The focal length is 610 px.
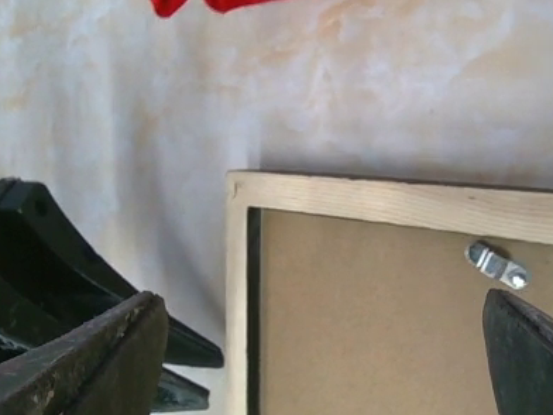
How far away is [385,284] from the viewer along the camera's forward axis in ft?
0.76

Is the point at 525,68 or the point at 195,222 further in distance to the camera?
the point at 195,222

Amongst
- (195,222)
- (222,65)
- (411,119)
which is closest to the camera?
(411,119)

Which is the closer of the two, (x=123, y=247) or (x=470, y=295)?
(x=470, y=295)

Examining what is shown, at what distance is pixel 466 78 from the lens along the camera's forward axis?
211 millimetres

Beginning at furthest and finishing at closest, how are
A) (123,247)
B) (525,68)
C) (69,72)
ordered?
(69,72)
(123,247)
(525,68)

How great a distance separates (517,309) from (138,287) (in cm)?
28.7

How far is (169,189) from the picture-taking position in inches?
13.64

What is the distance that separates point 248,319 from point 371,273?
7.0cm

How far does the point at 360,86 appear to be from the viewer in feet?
0.81

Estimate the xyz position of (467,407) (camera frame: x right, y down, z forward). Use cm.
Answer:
(6.7, 7.0, 20.8)

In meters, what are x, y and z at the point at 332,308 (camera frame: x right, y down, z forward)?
(0.023, 0.042, 0.250)

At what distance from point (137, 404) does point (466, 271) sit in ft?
0.40

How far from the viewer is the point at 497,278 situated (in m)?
0.20

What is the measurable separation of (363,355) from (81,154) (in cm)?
25.8

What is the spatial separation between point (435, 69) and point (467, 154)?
3.4 cm

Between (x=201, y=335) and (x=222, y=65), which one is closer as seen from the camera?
(x=222, y=65)

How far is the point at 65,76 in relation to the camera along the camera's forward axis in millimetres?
425

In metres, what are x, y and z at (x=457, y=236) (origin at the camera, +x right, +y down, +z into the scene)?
(0.063, 0.010, 0.207)

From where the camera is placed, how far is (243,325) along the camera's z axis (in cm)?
27.9

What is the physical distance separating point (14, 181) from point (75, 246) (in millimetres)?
38

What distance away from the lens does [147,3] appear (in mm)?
352

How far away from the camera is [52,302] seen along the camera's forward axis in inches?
11.69
